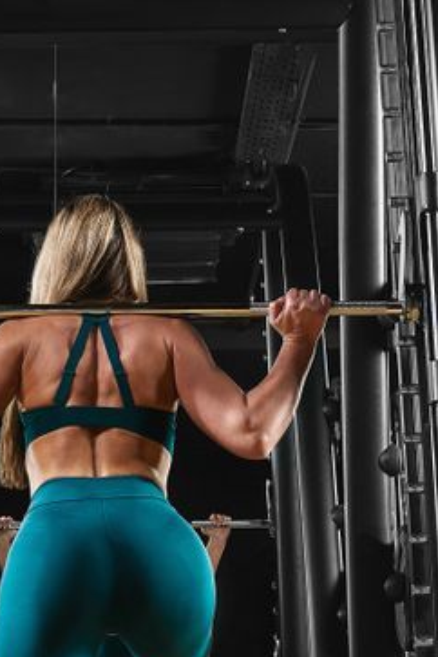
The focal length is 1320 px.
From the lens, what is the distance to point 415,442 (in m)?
3.00

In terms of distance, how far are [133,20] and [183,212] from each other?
177cm

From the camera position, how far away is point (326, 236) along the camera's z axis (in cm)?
680

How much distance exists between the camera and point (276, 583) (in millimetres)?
5071

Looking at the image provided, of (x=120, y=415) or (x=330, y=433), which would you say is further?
(x=330, y=433)

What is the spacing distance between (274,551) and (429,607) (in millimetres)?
2147

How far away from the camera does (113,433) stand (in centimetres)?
229

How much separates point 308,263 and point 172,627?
3.10 m

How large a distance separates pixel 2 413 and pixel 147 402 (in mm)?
373

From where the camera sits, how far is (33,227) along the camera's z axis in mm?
5105

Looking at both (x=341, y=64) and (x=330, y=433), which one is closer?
(x=341, y=64)

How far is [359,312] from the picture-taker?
8.88 ft

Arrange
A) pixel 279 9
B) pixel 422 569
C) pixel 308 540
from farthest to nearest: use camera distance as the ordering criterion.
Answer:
pixel 308 540 → pixel 279 9 → pixel 422 569

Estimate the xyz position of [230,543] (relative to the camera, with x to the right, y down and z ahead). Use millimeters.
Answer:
(54, 977, 5966)

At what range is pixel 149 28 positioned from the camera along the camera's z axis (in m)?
3.64

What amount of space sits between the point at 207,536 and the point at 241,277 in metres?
1.30

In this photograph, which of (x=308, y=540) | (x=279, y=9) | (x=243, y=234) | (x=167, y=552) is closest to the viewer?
(x=167, y=552)

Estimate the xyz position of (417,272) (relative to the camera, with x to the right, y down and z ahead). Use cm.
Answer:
(43, -12, 290)

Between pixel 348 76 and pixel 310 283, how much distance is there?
1632 millimetres

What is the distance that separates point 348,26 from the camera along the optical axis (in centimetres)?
368

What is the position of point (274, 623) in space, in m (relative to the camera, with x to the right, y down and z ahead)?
(0.23, 1.20, 5.35)

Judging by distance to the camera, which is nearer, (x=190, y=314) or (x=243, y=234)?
(x=190, y=314)

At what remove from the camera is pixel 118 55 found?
17.1 ft
